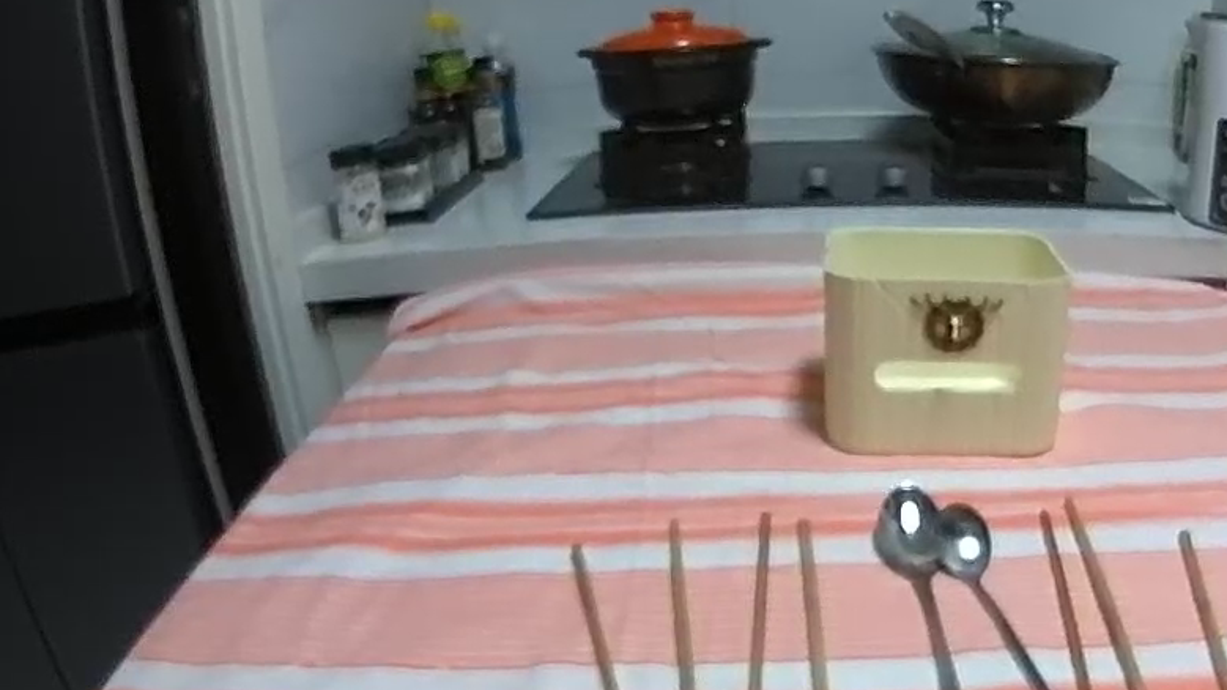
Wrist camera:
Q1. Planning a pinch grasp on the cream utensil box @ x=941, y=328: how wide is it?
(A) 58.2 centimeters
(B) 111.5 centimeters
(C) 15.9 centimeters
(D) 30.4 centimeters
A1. C

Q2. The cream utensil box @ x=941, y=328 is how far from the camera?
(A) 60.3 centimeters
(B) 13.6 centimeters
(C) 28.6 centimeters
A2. A

